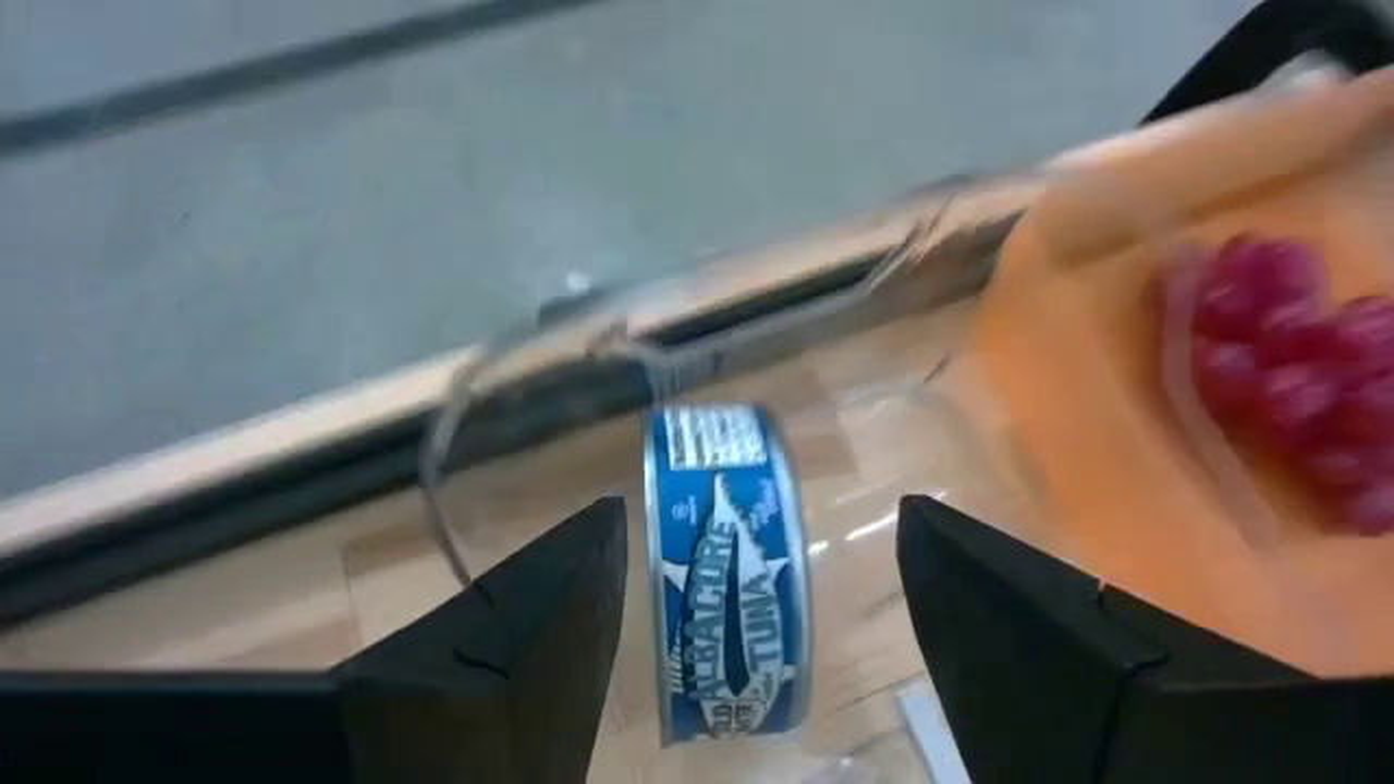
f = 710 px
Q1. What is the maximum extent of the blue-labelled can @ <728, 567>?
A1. 72 millimeters

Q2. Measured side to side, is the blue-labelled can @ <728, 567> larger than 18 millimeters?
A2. Yep

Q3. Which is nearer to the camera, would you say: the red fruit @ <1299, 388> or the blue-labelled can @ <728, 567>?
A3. The blue-labelled can

